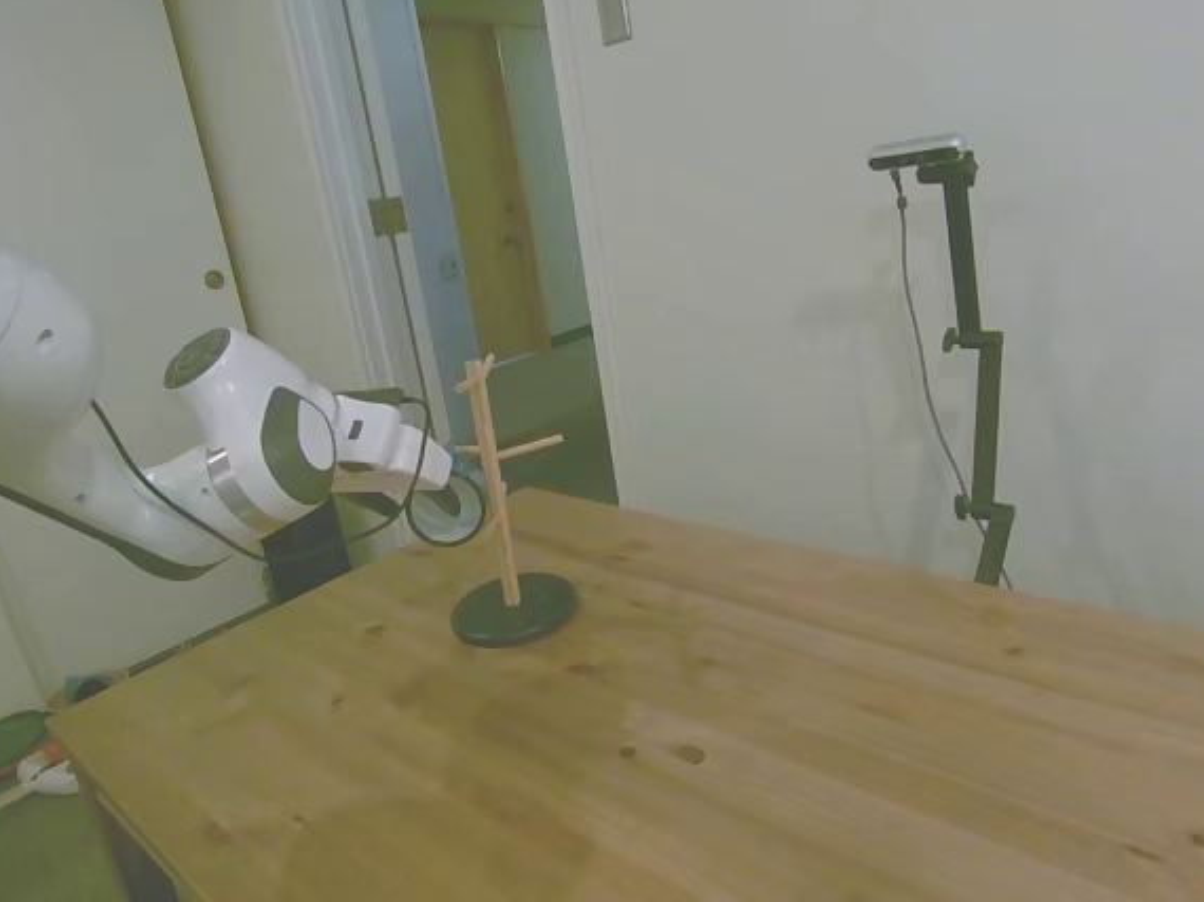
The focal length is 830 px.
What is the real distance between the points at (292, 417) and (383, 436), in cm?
11.3
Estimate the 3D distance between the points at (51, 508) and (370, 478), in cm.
29.8
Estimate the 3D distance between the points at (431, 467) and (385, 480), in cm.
6.2
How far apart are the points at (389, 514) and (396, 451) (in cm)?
20.0
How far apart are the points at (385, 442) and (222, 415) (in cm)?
15.3
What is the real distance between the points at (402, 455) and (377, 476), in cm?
6.3
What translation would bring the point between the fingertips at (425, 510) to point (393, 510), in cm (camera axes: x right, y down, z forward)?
-4.0, 0.1, 0.8
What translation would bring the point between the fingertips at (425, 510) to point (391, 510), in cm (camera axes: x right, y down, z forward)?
-4.1, 0.1, 0.4
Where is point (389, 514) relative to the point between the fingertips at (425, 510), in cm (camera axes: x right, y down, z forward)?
-4.3, 0.5, 0.0
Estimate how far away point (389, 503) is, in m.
0.985
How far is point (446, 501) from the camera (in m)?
0.935
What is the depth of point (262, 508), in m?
0.676
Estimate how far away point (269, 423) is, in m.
0.683
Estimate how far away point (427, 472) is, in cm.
83.3
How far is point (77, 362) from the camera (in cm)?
50.6
